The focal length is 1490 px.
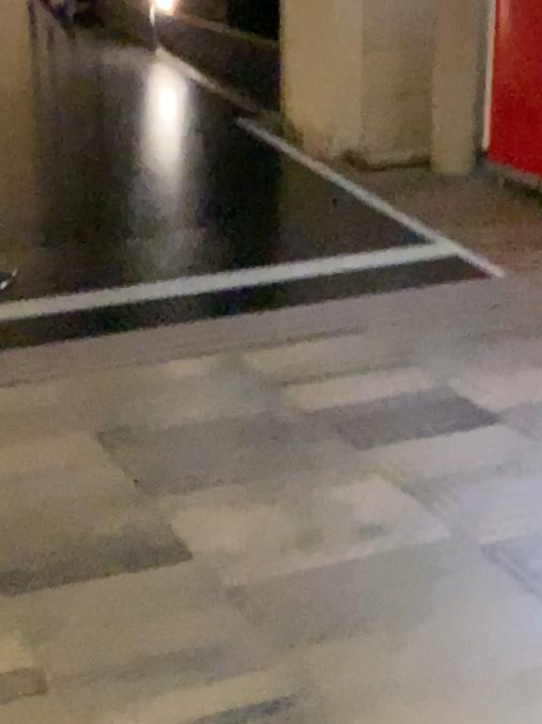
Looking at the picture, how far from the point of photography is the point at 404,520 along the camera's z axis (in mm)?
3516

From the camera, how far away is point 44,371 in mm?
4558

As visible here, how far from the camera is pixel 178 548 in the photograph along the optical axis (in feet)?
11.1

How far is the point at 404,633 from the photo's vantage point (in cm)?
301
